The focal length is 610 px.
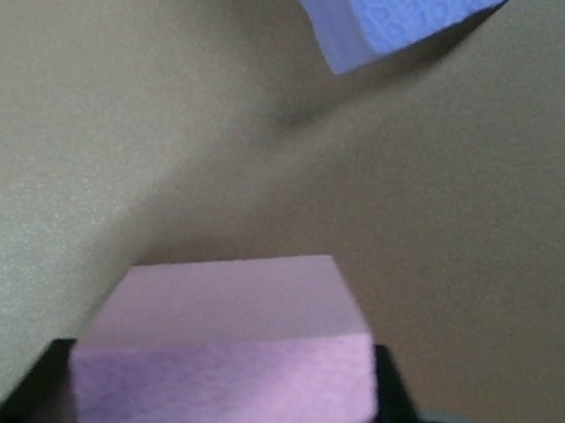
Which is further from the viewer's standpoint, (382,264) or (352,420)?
(382,264)

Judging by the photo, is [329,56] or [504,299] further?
[504,299]

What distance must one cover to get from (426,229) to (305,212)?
0.036 m

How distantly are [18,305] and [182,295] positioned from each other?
6.4 centimetres

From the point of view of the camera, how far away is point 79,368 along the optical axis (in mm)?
119

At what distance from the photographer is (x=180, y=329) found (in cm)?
13.0

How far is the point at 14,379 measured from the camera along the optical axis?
0.615ft

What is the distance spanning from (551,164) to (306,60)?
7.8cm

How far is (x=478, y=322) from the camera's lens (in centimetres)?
18.9

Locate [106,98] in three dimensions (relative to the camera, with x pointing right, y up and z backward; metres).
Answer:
(-0.051, 0.033, -0.173)

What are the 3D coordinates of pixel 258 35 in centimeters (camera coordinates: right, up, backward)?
(-0.7, 5.0, -17.1)

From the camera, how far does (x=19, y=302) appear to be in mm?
183

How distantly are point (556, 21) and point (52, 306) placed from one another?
16.9 centimetres

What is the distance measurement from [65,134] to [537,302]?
0.148 metres

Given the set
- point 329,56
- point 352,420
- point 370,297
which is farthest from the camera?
point 370,297

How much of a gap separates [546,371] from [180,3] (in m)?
0.154

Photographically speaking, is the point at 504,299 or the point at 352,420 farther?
the point at 504,299

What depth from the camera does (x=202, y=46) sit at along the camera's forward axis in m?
0.171

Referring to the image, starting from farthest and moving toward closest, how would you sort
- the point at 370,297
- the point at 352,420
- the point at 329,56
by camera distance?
the point at 370,297 → the point at 329,56 → the point at 352,420

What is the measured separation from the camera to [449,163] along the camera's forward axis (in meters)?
0.180

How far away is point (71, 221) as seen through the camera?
7.05 inches

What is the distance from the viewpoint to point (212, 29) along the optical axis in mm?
170

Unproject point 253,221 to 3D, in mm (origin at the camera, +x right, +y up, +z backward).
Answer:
(-9, -3, -181)
